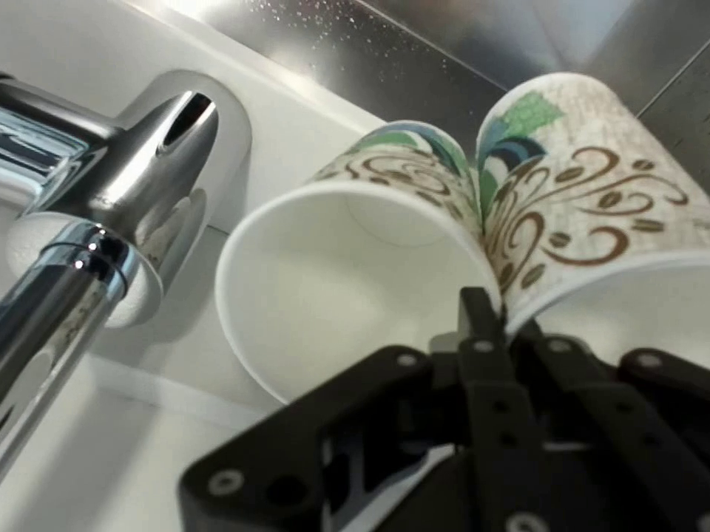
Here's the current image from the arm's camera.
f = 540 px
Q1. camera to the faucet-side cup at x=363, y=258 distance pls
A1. Its depth is about 21.6 centimeters.

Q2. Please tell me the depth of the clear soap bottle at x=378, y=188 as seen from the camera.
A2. I don't see a clear soap bottle.

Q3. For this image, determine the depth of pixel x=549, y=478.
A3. I'd estimate 7.6 centimeters.

